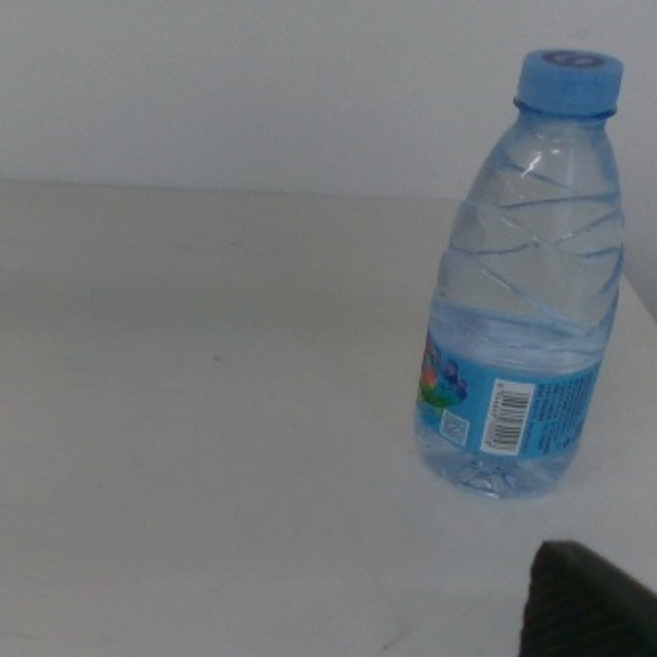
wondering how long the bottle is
I'd say 165 millimetres.
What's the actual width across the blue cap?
Probably around 29 millimetres.
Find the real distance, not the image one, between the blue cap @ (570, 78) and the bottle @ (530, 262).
61 millimetres
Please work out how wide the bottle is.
About 60 millimetres across.
